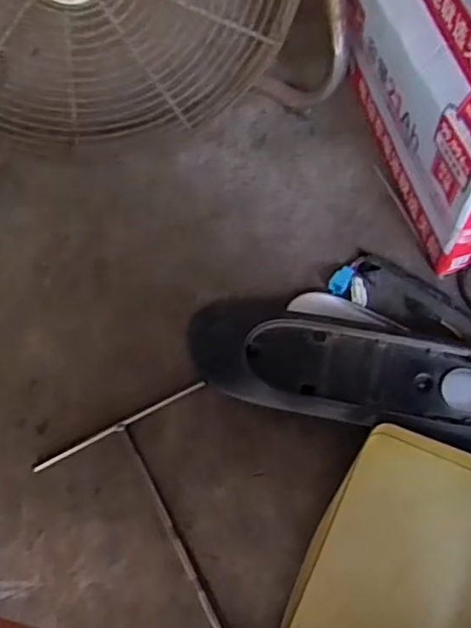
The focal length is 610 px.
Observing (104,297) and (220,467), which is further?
(104,297)

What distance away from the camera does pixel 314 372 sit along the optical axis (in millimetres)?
629

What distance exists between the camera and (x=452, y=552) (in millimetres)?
578

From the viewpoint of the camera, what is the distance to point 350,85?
79.8cm

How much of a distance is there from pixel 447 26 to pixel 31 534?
621mm

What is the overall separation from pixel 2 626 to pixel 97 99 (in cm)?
48.9

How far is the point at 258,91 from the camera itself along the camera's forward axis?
813 millimetres

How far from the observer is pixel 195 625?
0.56m

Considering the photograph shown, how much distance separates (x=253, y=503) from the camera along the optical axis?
0.61 metres

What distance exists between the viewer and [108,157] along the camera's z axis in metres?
0.79

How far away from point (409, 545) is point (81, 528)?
13.27 inches

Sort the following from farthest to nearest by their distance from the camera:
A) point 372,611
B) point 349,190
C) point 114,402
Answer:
point 349,190 > point 114,402 > point 372,611

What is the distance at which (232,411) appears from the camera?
64.6cm

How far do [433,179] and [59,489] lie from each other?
1.656 feet

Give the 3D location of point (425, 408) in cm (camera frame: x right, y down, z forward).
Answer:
(19.7, 9.8, 61.1)

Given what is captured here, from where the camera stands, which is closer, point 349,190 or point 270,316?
point 270,316

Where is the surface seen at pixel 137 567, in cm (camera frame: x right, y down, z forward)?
(-9.9, 25.5, 59.4)

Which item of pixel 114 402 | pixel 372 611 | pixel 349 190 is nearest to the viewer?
pixel 372 611

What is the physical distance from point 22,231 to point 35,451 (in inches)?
10.46

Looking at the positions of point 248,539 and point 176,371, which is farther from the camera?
point 176,371

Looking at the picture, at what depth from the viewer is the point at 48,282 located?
0.73 meters

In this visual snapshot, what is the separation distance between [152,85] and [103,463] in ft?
1.27

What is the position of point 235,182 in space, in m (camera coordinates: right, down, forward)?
(0.002, -0.160, 0.780)
